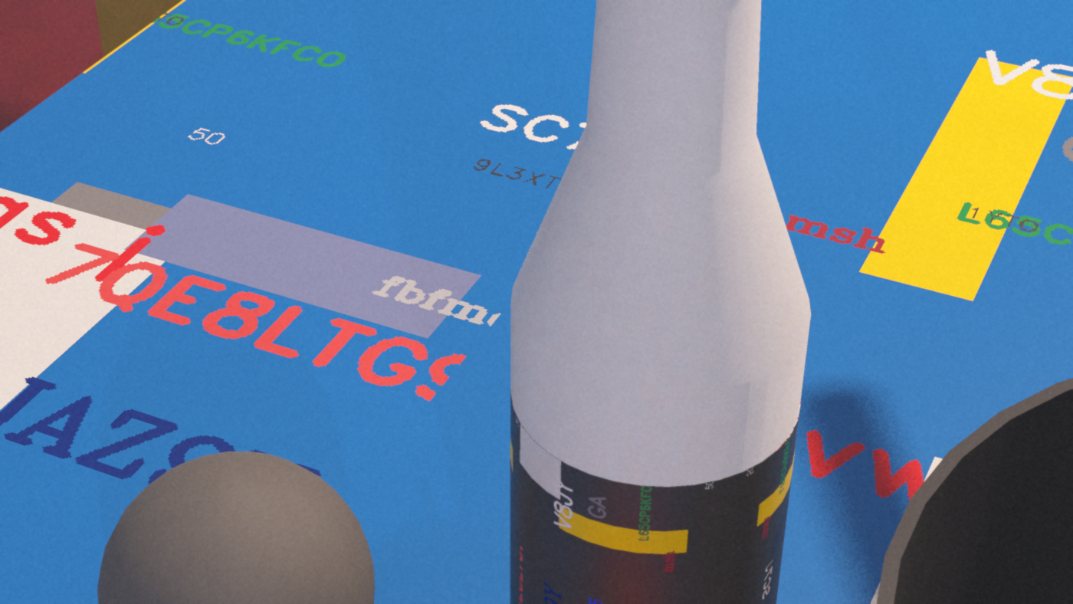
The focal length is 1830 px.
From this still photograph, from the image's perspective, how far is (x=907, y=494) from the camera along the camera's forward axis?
1.728 ft

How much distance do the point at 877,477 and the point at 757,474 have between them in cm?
17.8

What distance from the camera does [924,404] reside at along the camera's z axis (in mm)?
560

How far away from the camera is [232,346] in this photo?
58.0 centimetres

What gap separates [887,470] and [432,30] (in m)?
0.31

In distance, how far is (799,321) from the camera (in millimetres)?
355

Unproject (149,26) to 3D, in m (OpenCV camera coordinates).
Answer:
(-0.160, -0.114, 0.756)

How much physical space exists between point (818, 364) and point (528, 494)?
0.22 m

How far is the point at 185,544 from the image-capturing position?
16.43 inches

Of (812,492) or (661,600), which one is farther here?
(812,492)

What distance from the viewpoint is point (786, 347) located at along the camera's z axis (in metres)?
0.35

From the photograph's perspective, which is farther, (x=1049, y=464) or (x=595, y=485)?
(x=1049, y=464)

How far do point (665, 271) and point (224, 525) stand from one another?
139 millimetres

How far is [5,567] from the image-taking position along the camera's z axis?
1.637ft

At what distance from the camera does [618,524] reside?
0.36 metres

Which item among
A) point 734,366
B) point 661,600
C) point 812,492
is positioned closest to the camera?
point 734,366

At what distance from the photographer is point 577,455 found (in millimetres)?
358

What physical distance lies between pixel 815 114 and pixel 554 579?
36.1 centimetres

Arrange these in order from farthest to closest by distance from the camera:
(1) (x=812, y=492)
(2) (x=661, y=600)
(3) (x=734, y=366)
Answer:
(1) (x=812, y=492), (2) (x=661, y=600), (3) (x=734, y=366)

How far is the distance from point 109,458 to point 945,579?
0.26m

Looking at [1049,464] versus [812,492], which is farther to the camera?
[812,492]

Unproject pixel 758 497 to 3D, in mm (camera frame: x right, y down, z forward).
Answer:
(45, 39, 368)

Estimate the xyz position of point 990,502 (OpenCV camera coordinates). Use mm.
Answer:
(95, 42, 384)
